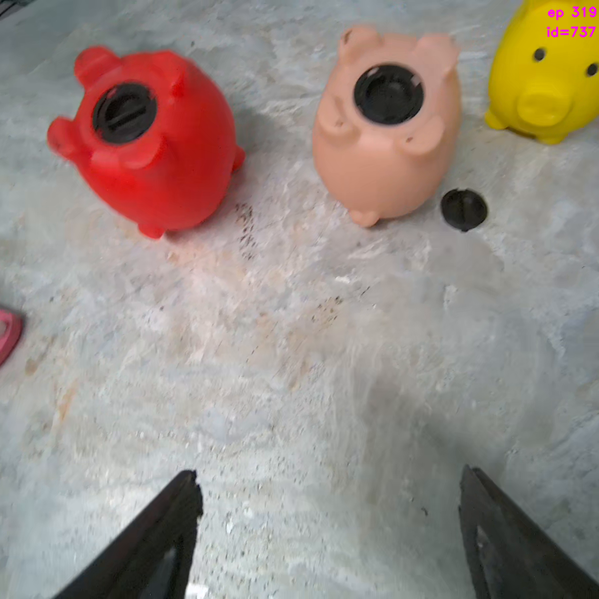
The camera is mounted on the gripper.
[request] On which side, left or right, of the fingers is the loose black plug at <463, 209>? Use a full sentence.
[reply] Horizontally, the loose black plug at <463, 209> is offset from the gripper to the right.
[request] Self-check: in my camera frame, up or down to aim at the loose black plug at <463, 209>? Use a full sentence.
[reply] In the camera picture, the vertical way to aim at the loose black plug at <463, 209> is up.
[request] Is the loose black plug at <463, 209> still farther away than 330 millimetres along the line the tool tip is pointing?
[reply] nope
